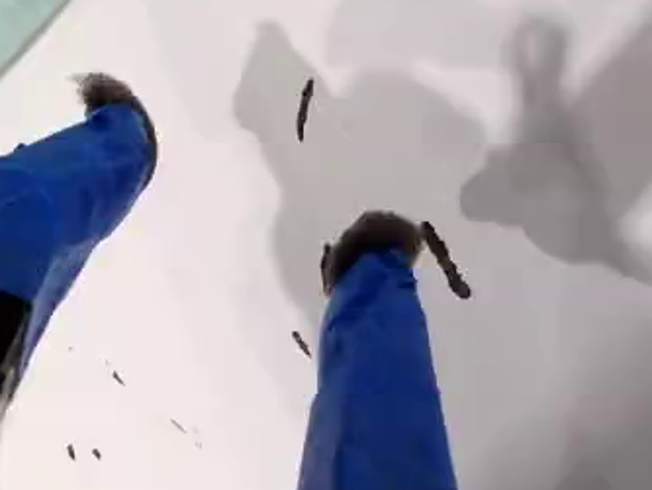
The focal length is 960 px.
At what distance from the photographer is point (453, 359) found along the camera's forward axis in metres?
0.19

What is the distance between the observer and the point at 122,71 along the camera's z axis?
0.748ft

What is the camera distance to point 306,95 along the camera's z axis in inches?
7.90

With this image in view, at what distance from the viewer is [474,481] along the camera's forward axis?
198 mm

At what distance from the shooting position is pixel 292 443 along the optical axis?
226 millimetres
